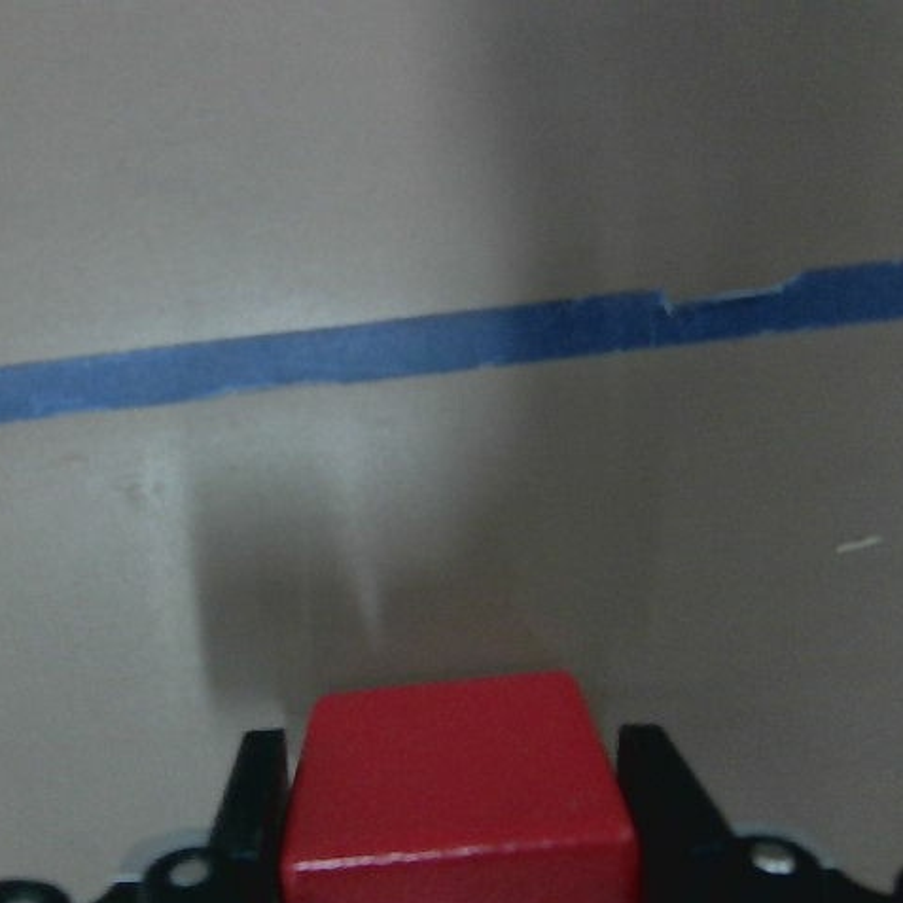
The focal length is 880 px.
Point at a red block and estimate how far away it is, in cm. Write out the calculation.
Location: (459, 794)
Opposite edges: (294, 790), (618, 790)
Size in the image = 618 - 294 = 324 px
Physical size ≈ 4.5 cm
Depth = focal length * physical size / size in the image = 880 * 4.5 / 324 = 12.2 cm
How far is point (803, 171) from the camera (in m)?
0.143
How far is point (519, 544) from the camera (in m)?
0.158
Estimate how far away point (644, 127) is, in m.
0.143
